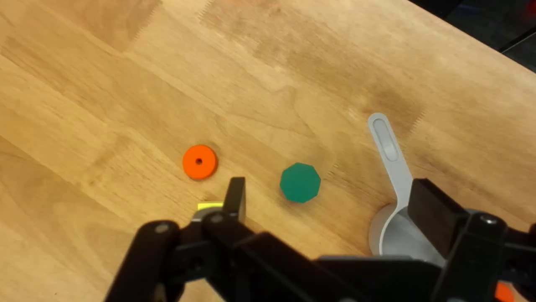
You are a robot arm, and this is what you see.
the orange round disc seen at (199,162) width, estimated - 3.7 cm.
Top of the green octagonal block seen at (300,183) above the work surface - 4.0 cm.
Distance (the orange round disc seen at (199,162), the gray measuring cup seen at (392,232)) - 21.8 cm.
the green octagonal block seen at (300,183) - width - 3.7 cm.
